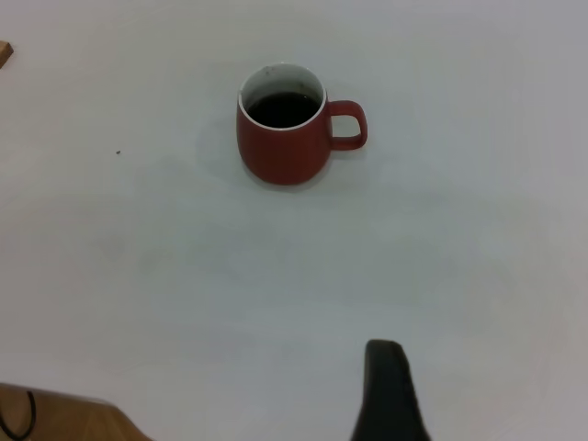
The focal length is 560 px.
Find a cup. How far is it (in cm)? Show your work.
Location: (283, 142)
Endpoints: (261, 69), (323, 168)
Size in pixels = sqrt((323 - 261)^2 + (168 - 69)^2) = 117 px
Real size: about 10.9 cm
Distance from the camera = focal length * real size / size in pixels = 560 * 10.9 / 117 = 52.2 cm
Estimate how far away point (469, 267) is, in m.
0.511
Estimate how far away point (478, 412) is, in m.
0.450
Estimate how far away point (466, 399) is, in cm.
45.6
